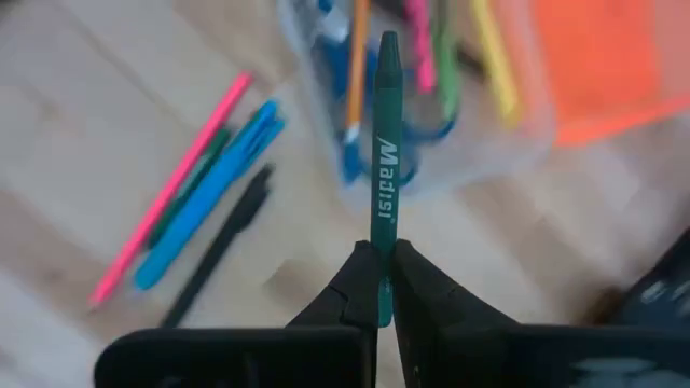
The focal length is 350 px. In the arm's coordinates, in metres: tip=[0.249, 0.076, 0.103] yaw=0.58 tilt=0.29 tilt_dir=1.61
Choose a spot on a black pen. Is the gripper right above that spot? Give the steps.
Black pen: at (220, 253)
Spot straight below the gripper: (334, 204)
Offset right in the image ≈ -0.071 m
Offset up in the image ≈ -0.028 m
Image right, in the arm's axes = (cos(yaw), sin(yaw)) = (cos(0.58), sin(0.58)) = (0.836, 0.548)
Image up, in the arm's axes = (-sin(yaw), cos(yaw)) = (-0.548, 0.836)
Move = offset right × image right + offset up × image up = -0.071 × (0.836, 0.548) + (-0.028) × (-0.548, 0.836) = (-0.044, -0.062) m
New position = tip + move = (0.249, 0.076) + (-0.044, -0.062) = (0.205, 0.014) m
Distance to move = √((-0.044)² + (-0.062)²) = 0.076 m
Lined up (within 0.02 m)? 0.076 ≥ 0.02, so no
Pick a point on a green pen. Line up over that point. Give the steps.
Green pen: at (384, 151)
Spot straight below the gripper: (334, 204)
Offset right in the image ≈ -0.002 m
Offset up in the image ≈ 0.033 m
Image right, in the arm's axes = (cos(yaw), sin(yaw)) = (cos(0.58), sin(0.58)) = (0.836, 0.548)
Image up, in the arm's axes = (-sin(yaw), cos(yaw)) = (-0.548, 0.836)
Move = offset right × image right + offset up × image up = -0.002 × (0.836, 0.548) + 0.033 × (-0.548, 0.836) = (-0.020, 0.026) m
New position = tip + move = (0.249, 0.076) + (-0.020, 0.026) = (0.229, 0.102) m
Distance to move = √((-0.020)² + 0.026²) = 0.033 m
Lined up before the move (within 0.02 m)? 0.033 ≥ 0.02, so no
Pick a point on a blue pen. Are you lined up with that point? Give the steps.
Blue pen: at (210, 194)
Spot straight below the gripper: (334, 204)
Offset right in the image ≈ -0.074 m
Offset up in the image ≈ 0.009 m
Image right, in the arm's axes = (cos(yaw), sin(yaw)) = (cos(0.58), sin(0.58)) = (0.836, 0.548)
Image up, in the arm's axes = (-sin(yaw), cos(yaw)) = (-0.548, 0.836)
Move = offset right × image right + offset up × image up = -0.074 × (0.836, 0.548) + 0.009 × (-0.548, 0.836) = (-0.067, -0.033) m
New position = tip + move = (0.249, 0.076) + (-0.067, -0.033) = (0.182, 0.043) m
Distance to move = √((-0.067)² + (-0.033)²) = 0.075 m
Lined up (within 0.02 m)? 0.075 ≥ 0.02, so no
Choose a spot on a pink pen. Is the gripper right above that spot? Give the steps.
Pink pen: at (171, 184)
Spot straight below the gripper: (334, 204)
Offset right in the image ≈ -0.096 m
Offset up in the image ≈ 0.015 m
Image right, in the arm's axes = (cos(yaw), sin(yaw)) = (cos(0.58), sin(0.58)) = (0.836, 0.548)
Image up, in the arm's axes = (-sin(yaw), cos(yaw)) = (-0.548, 0.836)
Move = offset right × image right + offset up × image up = -0.096 × (0.836, 0.548) + 0.015 × (-0.548, 0.836) = (-0.088, -0.040) m
New position = tip + move = (0.249, 0.076) + (-0.088, -0.040) = (0.161, 0.036) m
Distance to move = √((-0.088)² + (-0.040)²) = 0.097 m
Lined up (within 0.02 m)? 0.097 ≥ 0.02, so no
